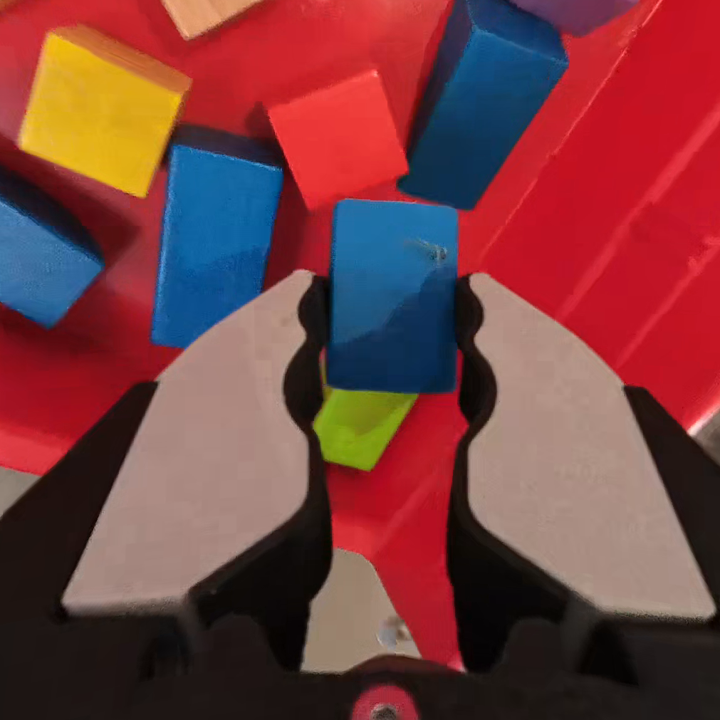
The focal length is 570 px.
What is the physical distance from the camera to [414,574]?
193 millimetres

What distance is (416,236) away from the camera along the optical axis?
0.422ft

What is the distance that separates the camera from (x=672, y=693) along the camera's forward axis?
0.055 m

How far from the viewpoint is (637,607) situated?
0.204 feet

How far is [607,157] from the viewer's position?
0.559 feet
